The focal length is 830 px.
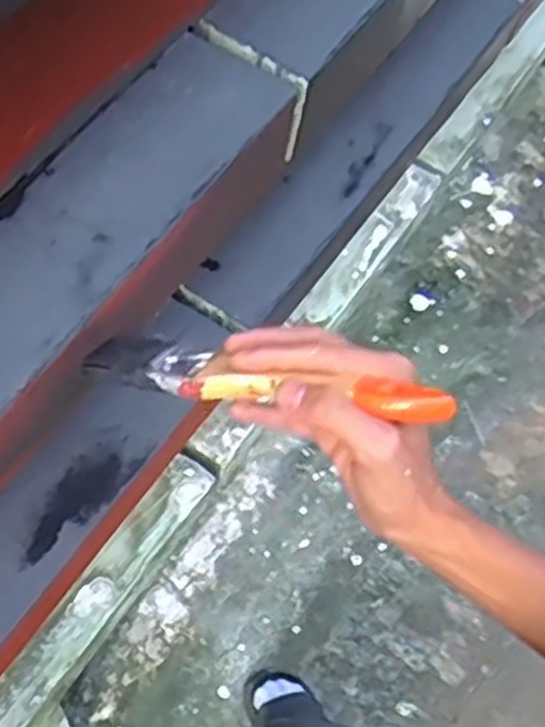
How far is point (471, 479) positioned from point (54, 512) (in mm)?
1227

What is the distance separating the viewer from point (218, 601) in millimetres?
1495

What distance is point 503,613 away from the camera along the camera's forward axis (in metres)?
0.455

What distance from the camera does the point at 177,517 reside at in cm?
101.6

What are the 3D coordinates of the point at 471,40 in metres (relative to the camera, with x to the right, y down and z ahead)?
(0.227, -0.368, 1.098)

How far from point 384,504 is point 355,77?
66.6 centimetres

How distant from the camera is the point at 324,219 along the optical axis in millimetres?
921

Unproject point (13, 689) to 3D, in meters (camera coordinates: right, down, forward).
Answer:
(-0.291, 0.365, 0.867)

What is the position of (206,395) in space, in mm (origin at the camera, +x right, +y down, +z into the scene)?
(-37, 19, 454)

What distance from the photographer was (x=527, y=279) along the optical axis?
2081 millimetres

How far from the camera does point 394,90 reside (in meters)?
1.016

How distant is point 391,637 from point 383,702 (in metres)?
0.125

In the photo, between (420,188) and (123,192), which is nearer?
(123,192)

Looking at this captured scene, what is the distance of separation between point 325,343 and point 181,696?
1113 millimetres

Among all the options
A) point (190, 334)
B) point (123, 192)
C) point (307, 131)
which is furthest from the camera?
point (307, 131)

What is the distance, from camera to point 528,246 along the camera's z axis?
2146 millimetres

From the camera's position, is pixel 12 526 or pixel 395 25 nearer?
pixel 12 526

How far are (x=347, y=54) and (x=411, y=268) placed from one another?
1045 millimetres

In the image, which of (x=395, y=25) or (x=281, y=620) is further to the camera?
(x=281, y=620)

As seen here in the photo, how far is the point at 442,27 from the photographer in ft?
3.601

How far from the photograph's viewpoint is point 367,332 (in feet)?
6.172

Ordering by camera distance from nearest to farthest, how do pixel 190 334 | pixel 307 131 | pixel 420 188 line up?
pixel 190 334 < pixel 307 131 < pixel 420 188

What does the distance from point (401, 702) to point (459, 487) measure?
47.1cm
